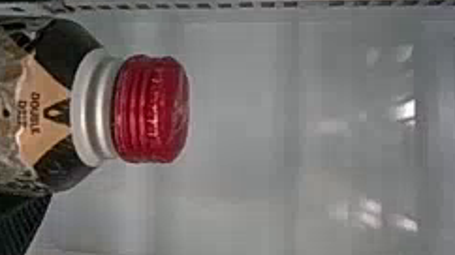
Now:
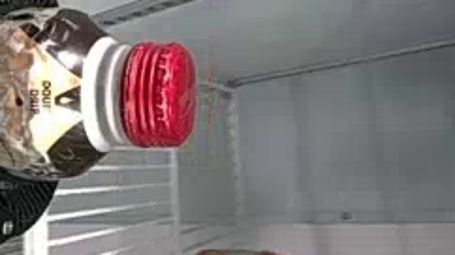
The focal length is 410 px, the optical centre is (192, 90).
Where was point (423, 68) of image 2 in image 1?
[388, 39]
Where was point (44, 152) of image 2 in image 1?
moved
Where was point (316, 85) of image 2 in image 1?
[205, 37]
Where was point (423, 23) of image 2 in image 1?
out of view
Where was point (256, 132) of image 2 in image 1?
hidden
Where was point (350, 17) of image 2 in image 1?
out of view
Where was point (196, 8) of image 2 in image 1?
out of view
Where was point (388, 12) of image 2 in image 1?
out of view
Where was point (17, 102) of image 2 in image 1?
moved
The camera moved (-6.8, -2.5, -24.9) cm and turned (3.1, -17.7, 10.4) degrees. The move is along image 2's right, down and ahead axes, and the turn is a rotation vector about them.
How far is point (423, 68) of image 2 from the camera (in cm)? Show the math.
In image 1: (388, 39)
Lens distortion: small
With the camera's turn undone = (388, 39) rotated by (-3.1, 17.7, -10.4) degrees = (559, -3)
Disparity in x = 559 − 423 = 136 px
Pixels from centre = 559 − 192 = 367 px
Depth = (focal length × move right − pixels from centre × move ahead) ÷ disparity = (410 × (-6.8) − 367 × (-24.9)) ÷ 136 = (-2788 − (-9138.3)) ÷ 136 = 6350.3 ÷ 136 = 46.7 cm
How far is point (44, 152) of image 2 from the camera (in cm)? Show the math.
In image 1: it moved, so can't triangulate
Estimated depth ≈ 13.0 cm
